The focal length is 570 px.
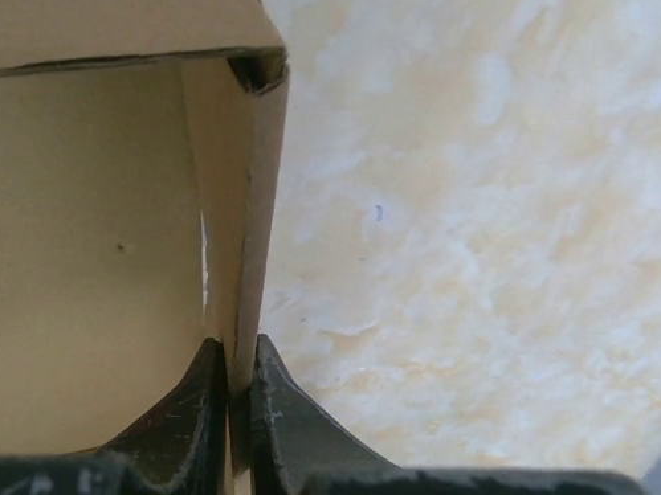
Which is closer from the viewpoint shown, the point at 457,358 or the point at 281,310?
the point at 281,310

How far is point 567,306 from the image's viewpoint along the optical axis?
0.946 feet

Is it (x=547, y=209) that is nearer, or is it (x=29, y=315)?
(x=29, y=315)

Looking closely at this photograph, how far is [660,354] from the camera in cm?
34.4

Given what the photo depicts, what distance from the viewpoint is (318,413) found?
9.4 cm

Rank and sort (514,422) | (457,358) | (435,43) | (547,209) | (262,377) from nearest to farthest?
1. (262,377)
2. (435,43)
3. (547,209)
4. (457,358)
5. (514,422)

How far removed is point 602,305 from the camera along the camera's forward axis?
0.980ft

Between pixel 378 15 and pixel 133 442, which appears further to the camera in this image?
pixel 378 15

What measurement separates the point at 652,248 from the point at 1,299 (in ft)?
0.935

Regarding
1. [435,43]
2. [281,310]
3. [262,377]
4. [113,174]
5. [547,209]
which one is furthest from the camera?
[547,209]

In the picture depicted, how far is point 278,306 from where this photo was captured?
21.6cm

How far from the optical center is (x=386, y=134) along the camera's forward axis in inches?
7.92

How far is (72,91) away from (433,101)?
0.118 metres

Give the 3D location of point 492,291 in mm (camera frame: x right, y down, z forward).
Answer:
(69, 20, 261)

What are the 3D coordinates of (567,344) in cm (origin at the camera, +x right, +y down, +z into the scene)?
(11.8, 4.9, 30.4)

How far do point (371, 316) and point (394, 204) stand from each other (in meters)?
0.050

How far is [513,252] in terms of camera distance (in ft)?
0.836

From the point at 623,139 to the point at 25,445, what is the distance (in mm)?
263

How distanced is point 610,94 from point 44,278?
0.712 ft

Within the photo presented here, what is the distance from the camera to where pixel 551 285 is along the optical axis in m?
0.275

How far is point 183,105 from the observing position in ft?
0.525

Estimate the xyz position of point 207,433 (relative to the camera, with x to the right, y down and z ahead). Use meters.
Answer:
(-0.019, 0.029, 0.086)

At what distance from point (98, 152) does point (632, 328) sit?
28.6 centimetres
